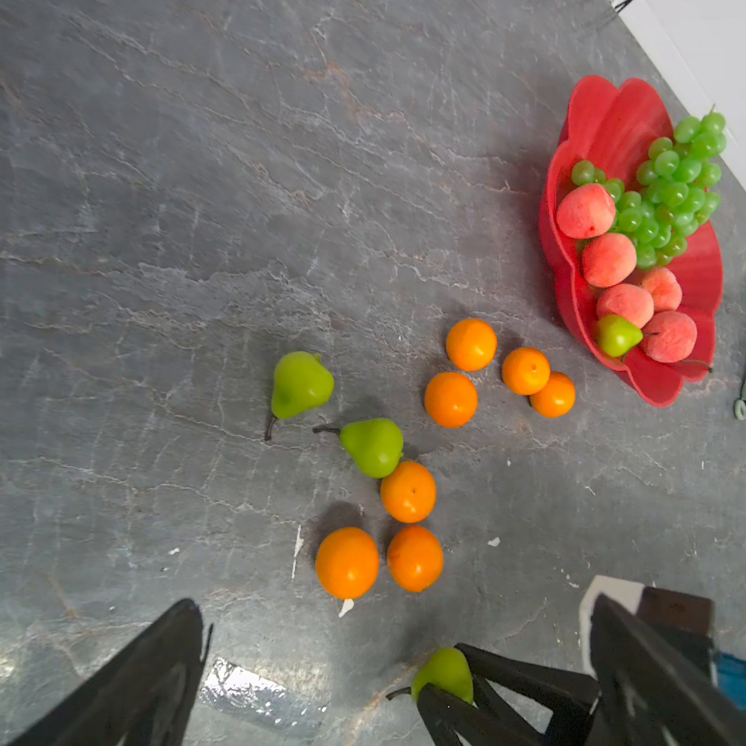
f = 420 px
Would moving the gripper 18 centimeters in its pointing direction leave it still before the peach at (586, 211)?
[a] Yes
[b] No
a
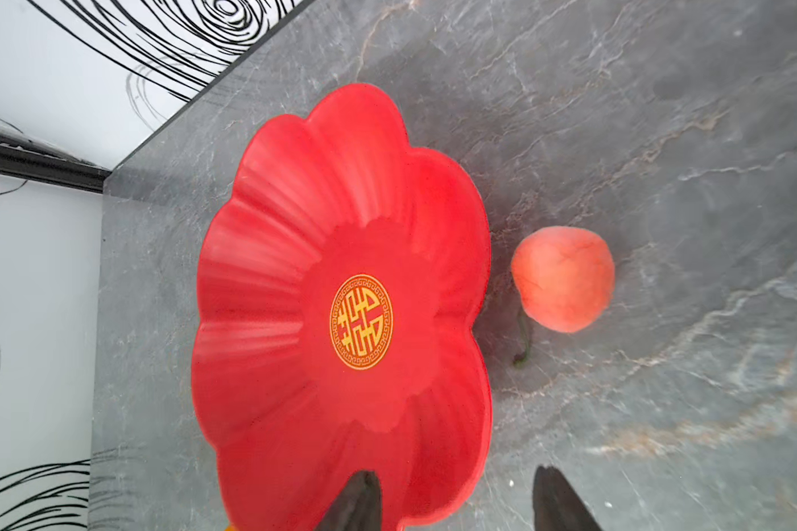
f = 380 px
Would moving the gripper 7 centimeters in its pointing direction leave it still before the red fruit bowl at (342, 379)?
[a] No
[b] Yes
b
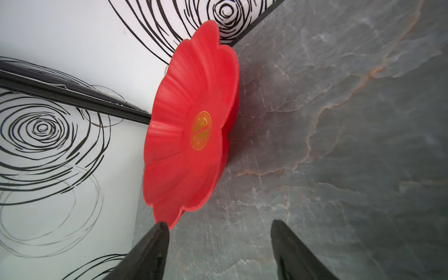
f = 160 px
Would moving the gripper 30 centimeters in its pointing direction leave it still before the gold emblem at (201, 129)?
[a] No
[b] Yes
a
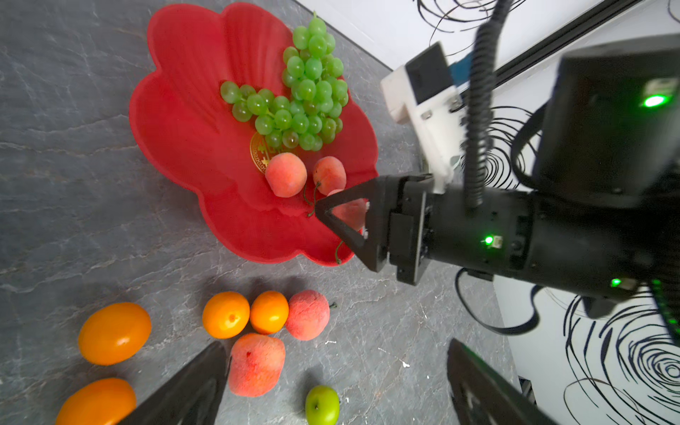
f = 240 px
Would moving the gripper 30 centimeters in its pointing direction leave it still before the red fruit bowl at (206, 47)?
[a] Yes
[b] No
b
